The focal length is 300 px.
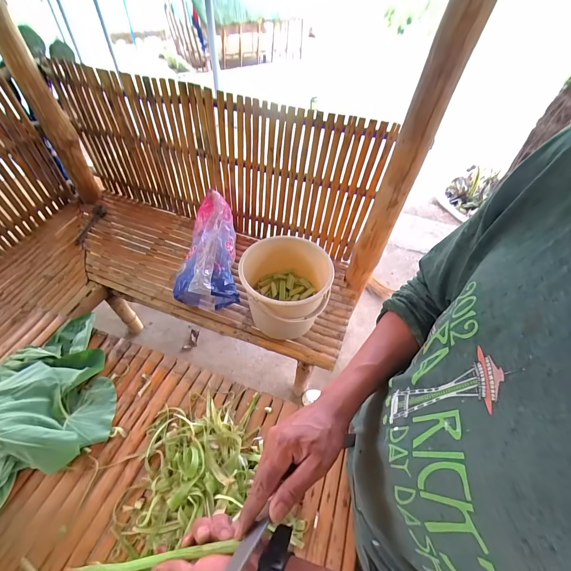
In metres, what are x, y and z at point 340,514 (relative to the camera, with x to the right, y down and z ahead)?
(0.102, 0.422, 0.555)

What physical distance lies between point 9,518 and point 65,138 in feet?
4.572

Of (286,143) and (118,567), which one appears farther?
(286,143)

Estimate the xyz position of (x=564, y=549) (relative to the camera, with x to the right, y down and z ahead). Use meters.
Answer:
(0.147, 0.139, 0.159)

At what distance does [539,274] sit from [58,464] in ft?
2.489

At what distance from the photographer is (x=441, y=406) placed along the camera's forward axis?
0.269m

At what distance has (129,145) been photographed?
1.356m

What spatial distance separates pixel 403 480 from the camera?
0.983 ft

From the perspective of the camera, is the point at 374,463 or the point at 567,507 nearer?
the point at 567,507

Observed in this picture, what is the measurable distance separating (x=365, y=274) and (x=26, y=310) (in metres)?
1.373

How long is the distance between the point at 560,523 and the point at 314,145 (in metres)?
1.149

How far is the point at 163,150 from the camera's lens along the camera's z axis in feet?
4.368

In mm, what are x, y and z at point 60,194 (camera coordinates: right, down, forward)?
(-1126, -455, 1505)

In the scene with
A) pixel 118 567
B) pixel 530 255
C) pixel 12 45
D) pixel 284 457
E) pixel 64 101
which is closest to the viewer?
pixel 530 255

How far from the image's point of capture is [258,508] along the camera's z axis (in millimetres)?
307

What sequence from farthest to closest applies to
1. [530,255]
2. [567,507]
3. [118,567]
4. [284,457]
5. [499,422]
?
1. [118,567]
2. [284,457]
3. [530,255]
4. [499,422]
5. [567,507]

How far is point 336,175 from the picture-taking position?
1184 millimetres

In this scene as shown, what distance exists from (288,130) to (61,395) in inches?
44.59

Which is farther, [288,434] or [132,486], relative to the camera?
[132,486]

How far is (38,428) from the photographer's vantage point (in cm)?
55.1

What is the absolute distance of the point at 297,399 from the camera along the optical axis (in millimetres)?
1487

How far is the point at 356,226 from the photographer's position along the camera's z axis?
4.234 ft

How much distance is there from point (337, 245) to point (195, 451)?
102.0 cm
